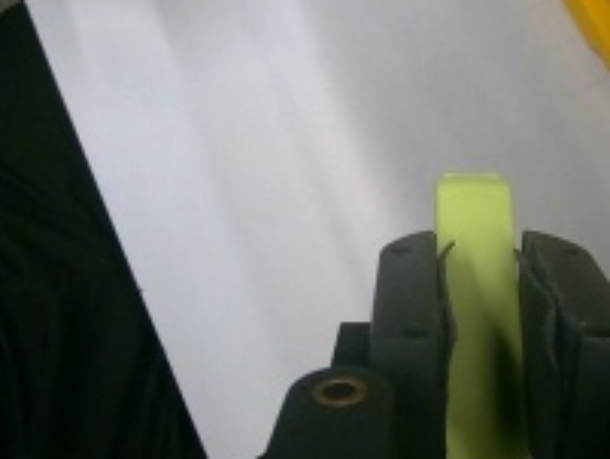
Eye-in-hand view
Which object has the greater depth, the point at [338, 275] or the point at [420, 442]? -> the point at [338, 275]
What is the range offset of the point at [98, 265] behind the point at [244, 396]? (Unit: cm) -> approximately 8.8 centimeters
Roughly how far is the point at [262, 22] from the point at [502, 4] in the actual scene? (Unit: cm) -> approximately 14.7 centimeters
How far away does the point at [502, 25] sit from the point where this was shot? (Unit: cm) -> approximately 39.4 centimeters
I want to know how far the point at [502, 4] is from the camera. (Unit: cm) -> approximately 39.7 centimeters
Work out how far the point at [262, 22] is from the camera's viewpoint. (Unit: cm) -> approximately 42.6 centimeters
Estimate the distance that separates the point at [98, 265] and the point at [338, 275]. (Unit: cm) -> approximately 17.2 centimeters
